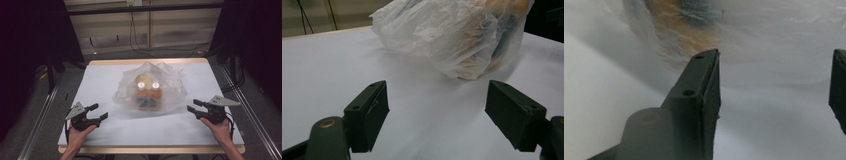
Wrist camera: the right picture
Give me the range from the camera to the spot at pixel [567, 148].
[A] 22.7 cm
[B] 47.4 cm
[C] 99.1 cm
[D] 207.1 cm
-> [A] 22.7 cm
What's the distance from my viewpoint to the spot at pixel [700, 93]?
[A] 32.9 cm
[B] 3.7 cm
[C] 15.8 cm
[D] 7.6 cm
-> [D] 7.6 cm
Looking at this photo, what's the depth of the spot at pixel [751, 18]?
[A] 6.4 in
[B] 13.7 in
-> [A] 6.4 in
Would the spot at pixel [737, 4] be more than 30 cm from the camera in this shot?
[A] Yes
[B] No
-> [B] No
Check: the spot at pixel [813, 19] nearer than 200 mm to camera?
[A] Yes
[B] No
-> [A] Yes
